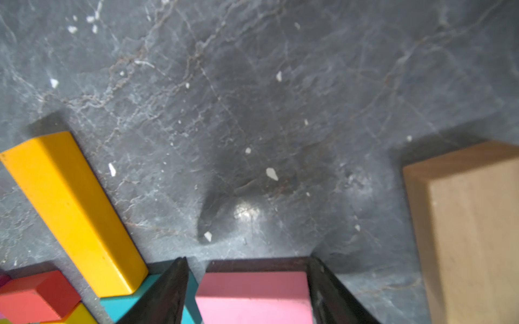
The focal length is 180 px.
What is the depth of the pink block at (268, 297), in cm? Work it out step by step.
Physical size ≈ 6.0 cm
Opposite edges: (195, 297), (309, 297)
Size in pixels = 309 - 195 = 114 px
Distance from the camera = focal length * physical size / size in pixels = 180 * 6.0 / 114 = 9.5 cm
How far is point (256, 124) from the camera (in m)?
0.077
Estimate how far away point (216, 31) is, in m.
0.068
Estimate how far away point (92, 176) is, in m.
0.098
